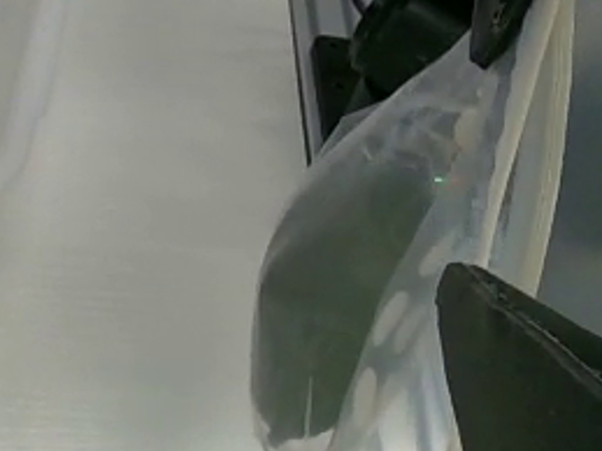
**Is point <521, 317> at a shallower depth than point <275, 101>?
Options: Yes | No**
Yes

**Is point <391, 217> or is point <203, 8> the farther one from the camera?
Options: point <391, 217> | point <203, 8>**
point <203, 8>

**What distance is point <198, 319> from the camera at?
Options: 0.515 metres | 0.262 metres**
0.515 metres

**Less than 0.32 metres from the camera: is that where point <593, 208> is?
Options: Yes | No**
No

**Where along the depth axis is point <284, 87>, counting from the camera?
Options: 0.203 metres | 0.361 metres | 0.641 metres**
0.641 metres

**What is the Euclidean distance between point <203, 8> and point <198, 319>?
Options: 0.567 metres | 0.260 metres**
0.260 metres

